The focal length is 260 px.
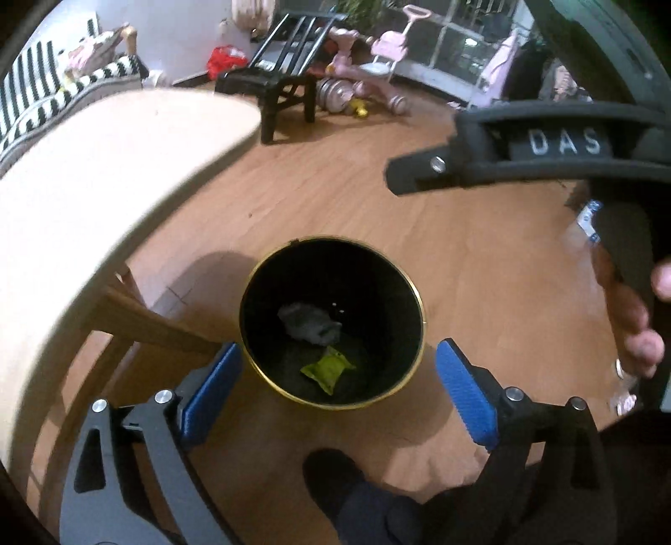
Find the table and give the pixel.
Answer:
(105, 167)

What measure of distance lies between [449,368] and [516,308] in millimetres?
844

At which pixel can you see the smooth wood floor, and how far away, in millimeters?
(482, 260), 811 millimeters

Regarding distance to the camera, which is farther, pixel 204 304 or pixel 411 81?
pixel 411 81

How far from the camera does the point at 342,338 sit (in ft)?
1.747

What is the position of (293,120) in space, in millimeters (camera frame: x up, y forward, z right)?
(788, 1169, -225)

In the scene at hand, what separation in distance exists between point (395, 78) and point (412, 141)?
77.00 inches

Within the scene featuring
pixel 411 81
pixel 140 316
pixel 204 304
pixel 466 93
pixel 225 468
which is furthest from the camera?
pixel 411 81

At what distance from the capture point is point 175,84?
1.292 m

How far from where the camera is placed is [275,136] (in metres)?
1.044

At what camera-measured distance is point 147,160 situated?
150 mm

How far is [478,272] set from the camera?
2.539 ft

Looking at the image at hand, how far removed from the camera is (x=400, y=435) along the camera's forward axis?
461mm

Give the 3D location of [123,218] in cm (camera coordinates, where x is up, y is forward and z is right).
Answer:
(3.3, 11.5, -13.0)

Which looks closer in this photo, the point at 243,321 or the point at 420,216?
the point at 243,321

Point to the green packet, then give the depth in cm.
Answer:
[327, 369], 48.4 cm

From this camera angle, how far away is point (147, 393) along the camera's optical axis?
402 mm

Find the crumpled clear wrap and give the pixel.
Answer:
(310, 323)

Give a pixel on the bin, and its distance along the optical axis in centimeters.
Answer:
(413, 289), 35.8 centimeters

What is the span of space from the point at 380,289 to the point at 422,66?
308.0cm

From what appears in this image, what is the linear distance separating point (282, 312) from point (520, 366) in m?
0.703

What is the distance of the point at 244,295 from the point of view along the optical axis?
0.309 meters
